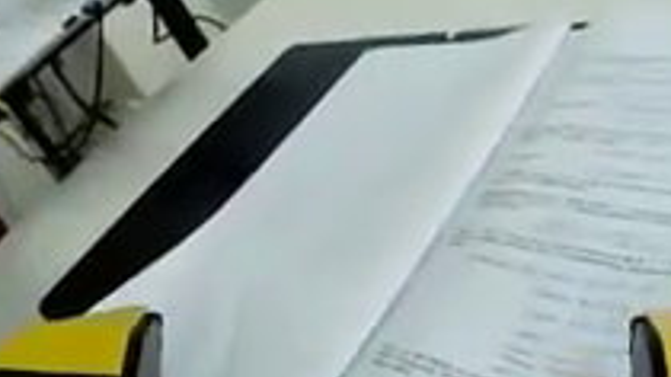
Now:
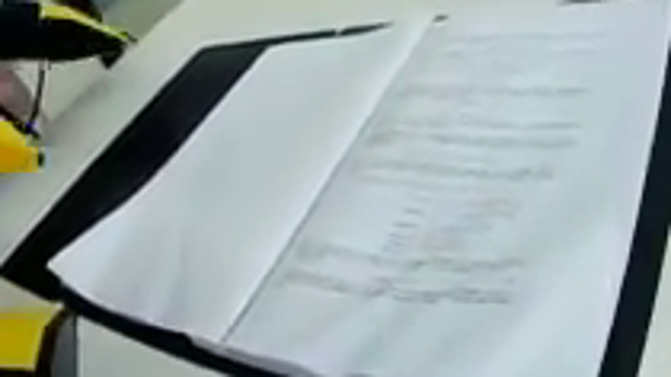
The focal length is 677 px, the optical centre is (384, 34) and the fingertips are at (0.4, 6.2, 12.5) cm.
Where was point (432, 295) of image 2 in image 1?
out of view
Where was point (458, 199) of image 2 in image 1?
[603, 301]
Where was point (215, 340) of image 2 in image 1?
out of view
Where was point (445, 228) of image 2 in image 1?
[584, 346]
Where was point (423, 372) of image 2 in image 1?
out of view
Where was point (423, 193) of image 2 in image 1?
[554, 287]
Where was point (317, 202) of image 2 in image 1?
[410, 285]
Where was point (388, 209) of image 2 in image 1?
[505, 307]
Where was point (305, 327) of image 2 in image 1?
out of view
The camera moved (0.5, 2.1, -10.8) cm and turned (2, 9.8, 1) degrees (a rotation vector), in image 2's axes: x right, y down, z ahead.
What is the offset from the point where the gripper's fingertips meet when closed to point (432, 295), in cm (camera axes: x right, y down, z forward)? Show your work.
Match in image 1: out of view, so can't triangulate
Estimated depth ≈ 29.1 cm
Right of the camera ≈ 2.2 cm
Down from the camera ≈ 11.9 cm
Offset = (right, down, depth) - fingertips = (2.2, 11.9, 29.1) - (0.4, 6.2, 12.5) = (1.8, 5.7, 16.6) cm
If I closed now, would that point be between the fingertips? no
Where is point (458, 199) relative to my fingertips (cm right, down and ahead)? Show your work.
Match in image 1: (603, 301)
Lens distortion: too large to triangulate
Estimated depth ≈ 34.2 cm
Right of the camera ≈ 3.8 cm
Down from the camera ≈ 8.6 cm
Offset = (right, down, depth) - fingertips = (3.8, 8.6, 34.2) - (0.4, 6.2, 12.5) = (3.4, 2.4, 21.7) cm
If I closed now, would that point be between the fingertips? no
